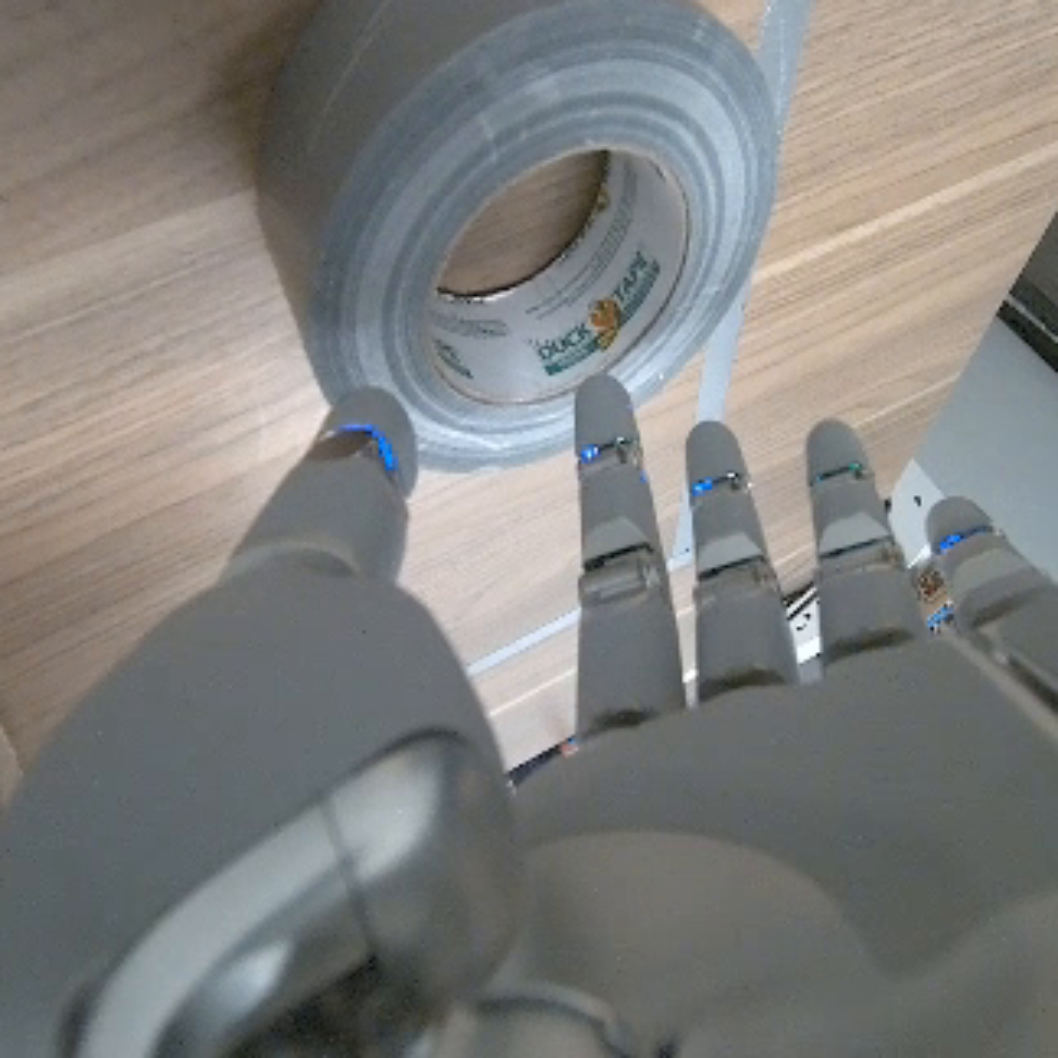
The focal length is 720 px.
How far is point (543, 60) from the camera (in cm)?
14.9
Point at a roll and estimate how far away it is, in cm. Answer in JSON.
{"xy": [507, 47], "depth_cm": 14.6}
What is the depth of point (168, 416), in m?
0.231
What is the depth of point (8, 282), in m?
0.181
